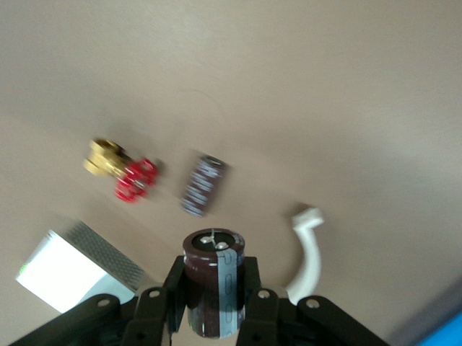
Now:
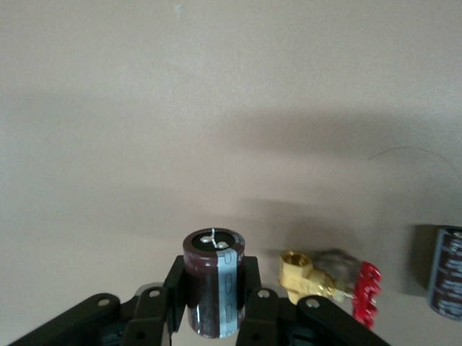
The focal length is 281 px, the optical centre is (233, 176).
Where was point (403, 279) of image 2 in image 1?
[177, 185]
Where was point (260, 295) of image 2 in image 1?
on the gripper
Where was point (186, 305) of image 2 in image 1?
on the gripper
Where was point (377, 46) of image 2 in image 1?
[200, 11]
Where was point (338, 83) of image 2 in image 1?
[169, 27]
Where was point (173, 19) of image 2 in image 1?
out of view
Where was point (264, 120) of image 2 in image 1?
[112, 33]
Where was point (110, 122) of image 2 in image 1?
out of view
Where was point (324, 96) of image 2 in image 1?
[157, 33]
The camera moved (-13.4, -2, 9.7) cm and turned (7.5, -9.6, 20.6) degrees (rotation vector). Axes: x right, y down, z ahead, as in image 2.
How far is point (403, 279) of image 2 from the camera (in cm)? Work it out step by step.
Same point in image 1: (177, 185)
Lens distortion: small
Corrected for the turn = (177, 185) rotated by (-7.5, 9.6, -20.6) degrees = (237, 232)
Disparity in x = 237 - 403 = -166 px
Pixels from centre = 237 - 233 = 4 px
Depth = (focal length * move right - pixels from centre * move ahead) / disparity = (281 * (-13.4) - 4 * 9.7) / (-166) = (-3765.4 - 38.8) / (-166) = -3804.2 / (-166) = 22.9 cm
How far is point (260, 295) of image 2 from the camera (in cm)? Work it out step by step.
Same point in image 1: it moves with the camera, so can't triangulate
Depth: about 11.6 cm
